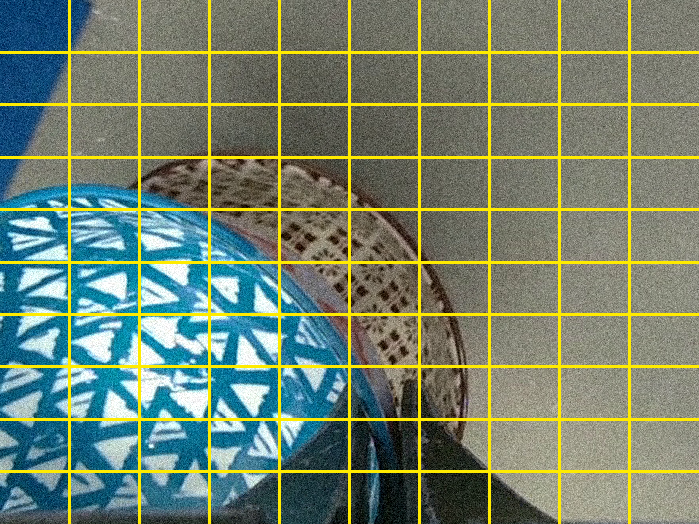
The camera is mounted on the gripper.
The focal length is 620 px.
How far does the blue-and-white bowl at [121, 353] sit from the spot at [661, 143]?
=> about 0.164 meters
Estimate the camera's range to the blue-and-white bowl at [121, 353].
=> about 0.170 meters
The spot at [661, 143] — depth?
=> about 0.178 meters
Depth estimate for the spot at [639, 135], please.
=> about 0.180 meters
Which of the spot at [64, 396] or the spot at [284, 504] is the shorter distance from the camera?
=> the spot at [284, 504]
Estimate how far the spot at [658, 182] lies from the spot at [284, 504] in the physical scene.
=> about 0.154 meters
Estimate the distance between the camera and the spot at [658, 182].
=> about 0.180 meters
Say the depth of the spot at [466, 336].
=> about 0.207 meters
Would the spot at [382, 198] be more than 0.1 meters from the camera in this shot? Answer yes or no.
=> yes
